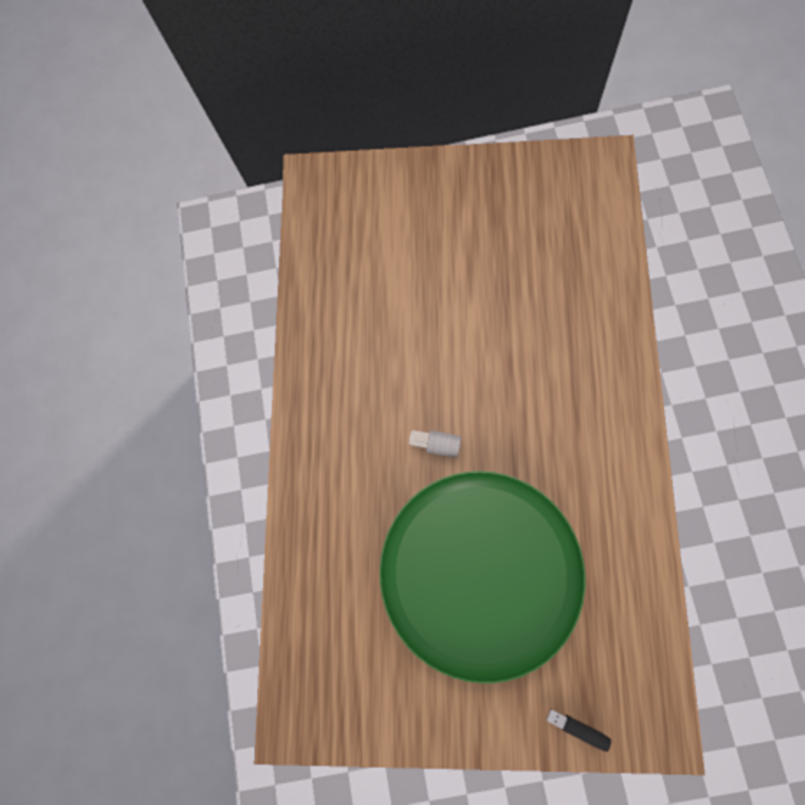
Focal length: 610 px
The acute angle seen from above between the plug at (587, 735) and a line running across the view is 25 degrees.
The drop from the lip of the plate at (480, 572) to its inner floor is 15 millimetres.
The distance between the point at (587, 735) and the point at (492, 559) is 133 millimetres.
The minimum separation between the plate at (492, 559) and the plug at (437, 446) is 15 millimetres.
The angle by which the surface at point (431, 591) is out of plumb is 90 degrees.
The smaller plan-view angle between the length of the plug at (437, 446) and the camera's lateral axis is 12 degrees.
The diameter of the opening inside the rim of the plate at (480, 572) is 149 millimetres.
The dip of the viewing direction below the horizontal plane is 75 degrees.
